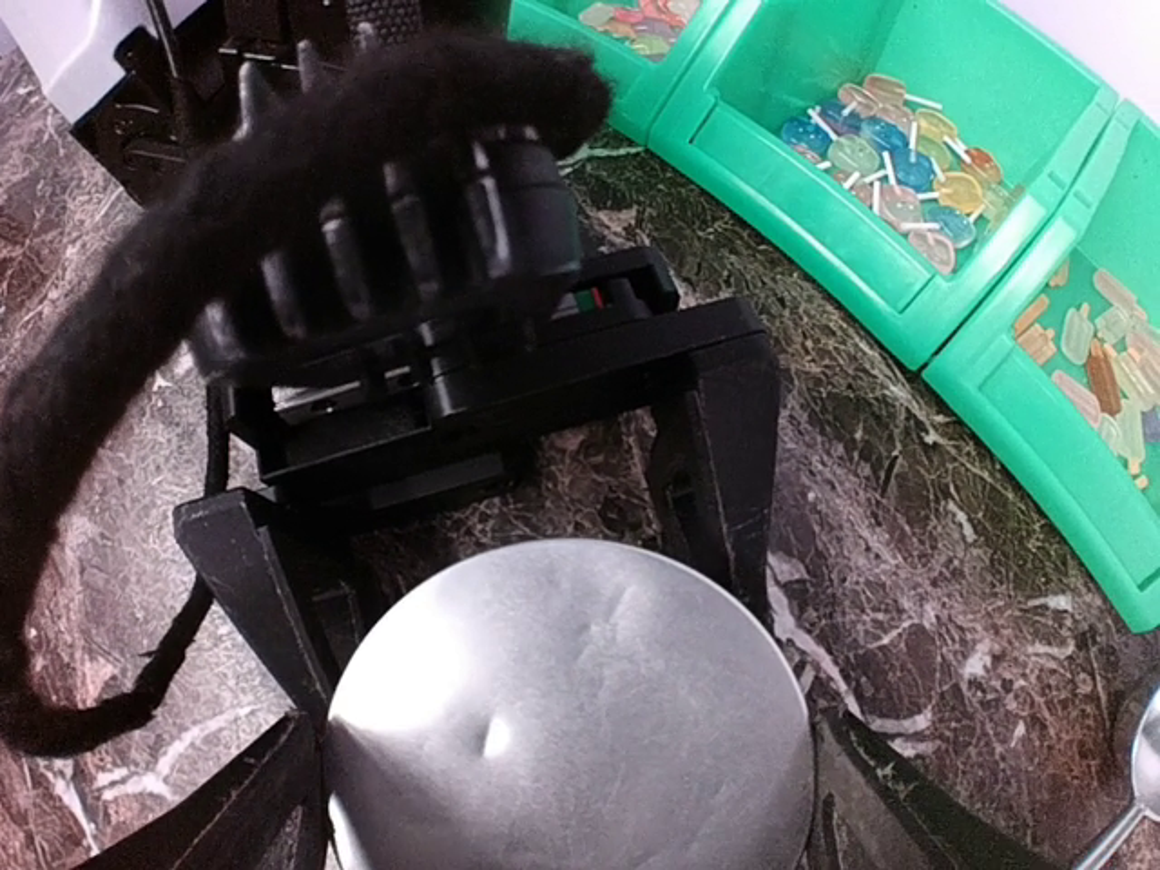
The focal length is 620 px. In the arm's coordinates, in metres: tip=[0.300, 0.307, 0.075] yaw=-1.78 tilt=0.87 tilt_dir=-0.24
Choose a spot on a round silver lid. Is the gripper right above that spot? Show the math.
Round silver lid: at (566, 702)
Going straight down, the gripper lands at: (565, 751)
Offset right in the picture ≈ -0.001 m
Offset up in the picture ≈ 0.008 m
Picture right, in the arm's axes = (cos(yaw), sin(yaw)) = (cos(-1.78), sin(-1.78)) = (-0.208, -0.978)
Picture up, in the arm's axes = (-sin(yaw), cos(yaw)) = (0.978, -0.208)
Move = offset right × picture right + offset up × picture up = -0.001 × (-0.208, -0.978) + 0.008 × (0.978, -0.208) = (0.008, -0.001) m
Goal = tip + move = (0.300, 0.307) + (0.008, -0.001) = (0.308, 0.306) m
Distance to move = √(0.008² + (-0.001)²) = 0.008 m
Lined up (within 0.02 m)? 0.008 < 0.02, so yes
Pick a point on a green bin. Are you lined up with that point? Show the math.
Green bin: at (1021, 100)
Going straight down, the gripper lands at: (565, 751)
Offset right in the picture ≈ 0.212 m
Offset up in the picture ≈ 0.234 m
Picture right, in the arm's axes = (cos(yaw), sin(yaw)) = (cos(-1.78), sin(-1.78)) = (-0.208, -0.978)
Picture up, in the arm's axes = (-sin(yaw), cos(yaw)) = (0.978, -0.208)
Move = offset right × picture right + offset up × picture up = 0.212 × (-0.208, -0.978) + 0.234 × (0.978, -0.208) = (0.185, -0.256) m
Goal = tip + move = (0.300, 0.307) + (0.185, -0.256) = (0.485, 0.051) m
Distance to move = √(0.185² + (-0.256)²) = 0.316 m
Lined up (within 0.02 m)? 0.316 ≥ 0.02, so no
